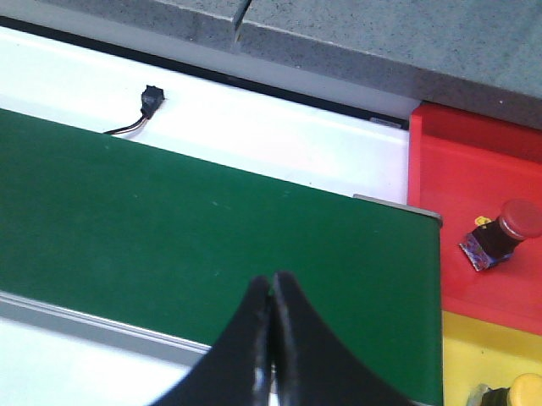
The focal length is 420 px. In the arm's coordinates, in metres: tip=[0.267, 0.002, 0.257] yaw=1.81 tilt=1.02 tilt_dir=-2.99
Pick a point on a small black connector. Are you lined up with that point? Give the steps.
Small black connector: pixel (153, 95)
Going straight down, the gripper lands: below the image
Gap right in the image ≈ -0.107 m
Gap up in the image ≈ 0.332 m
Image right, in the arm's axes = (cos(yaw), sin(yaw)) = (cos(1.81), sin(1.81)) = (-0.237, 0.972)
Image up, in the arm's axes = (-sin(yaw), cos(yaw)) = (-0.972, -0.237)
Move = gap right × image right + gap up × image up = -0.107 × (-0.237, 0.972) + 0.332 × (-0.972, -0.237) = (-0.297, -0.183) m
New position = tip + move = (0.267, 0.002) + (-0.297, -0.183) = (-0.030, -0.181) m
Length of the move = √((-0.297)² + (-0.183)²) = 0.349 m
Lined up (within 0.02 m)? 0.349 ≥ 0.02, so no
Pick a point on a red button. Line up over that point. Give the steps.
Red button: pixel (522, 215)
Going straight down, the gripper lands: below the image
Gap right in the image ≈ 0.233 m
Gap up in the image ≈ 0.156 m
Image right, in the arm's axes = (cos(yaw), sin(yaw)) = (cos(1.81), sin(1.81)) = (-0.237, 0.972)
Image up, in the arm's axes = (-sin(yaw), cos(yaw)) = (-0.972, -0.237)
Move = gap right × image right + gap up × image up = 0.233 × (-0.237, 0.972) + 0.156 × (-0.972, -0.237) = (-0.207, 0.190) m
New position = tip + move = (0.267, 0.002) + (-0.207, 0.190) = (0.060, 0.192) m
Length of the move = √((-0.207)² + 0.190²) = 0.281 m
Lined up already (within 0.02 m)? 0.281 ≥ 0.02, so no
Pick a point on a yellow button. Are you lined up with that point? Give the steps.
Yellow button: pixel (526, 389)
Going straight down, the gripper lands: below the image
Gap right in the image ≈ 0.186 m
Gap up in the image ≈ 0.019 m
Image right, in the arm's axes = (cos(yaw), sin(yaw)) = (cos(1.81), sin(1.81)) = (-0.237, 0.972)
Image up, in the arm's axes = (-sin(yaw), cos(yaw)) = (-0.972, -0.237)
Move = gap right × image right + gap up × image up = 0.186 × (-0.237, 0.972) + 0.019 × (-0.972, -0.237) = (-0.063, 0.176) m
New position = tip + move = (0.267, 0.002) + (-0.063, 0.176) = (0.204, 0.178) m
Length of the move = √((-0.063)² + 0.176²) = 0.187 m
Lined up (within 0.02 m)? 0.187 ≥ 0.02, so no
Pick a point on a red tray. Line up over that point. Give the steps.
Red tray: pixel (472, 162)
Going straight down, the gripper lands: below the image
Gap right in the image ≈ 0.265 m
Gap up in the image ≈ 0.280 m
Image right, in the arm's axes = (cos(yaw), sin(yaw)) = (cos(1.81), sin(1.81)) = (-0.237, 0.972)
Image up, in the arm's axes = (-sin(yaw), cos(yaw)) = (-0.972, -0.237)
Move = gap right × image right + gap up × image up = 0.265 × (-0.237, 0.972) + 0.280 × (-0.972, -0.237) = (-0.335, 0.191) m
New position = tip + move = (0.267, 0.002) + (-0.335, 0.191) = (-0.068, 0.193) m
Length of the move = √((-0.335)² + 0.191²) = 0.386 m
Lined up already (within 0.02 m)? 0.386 ≥ 0.02, so no
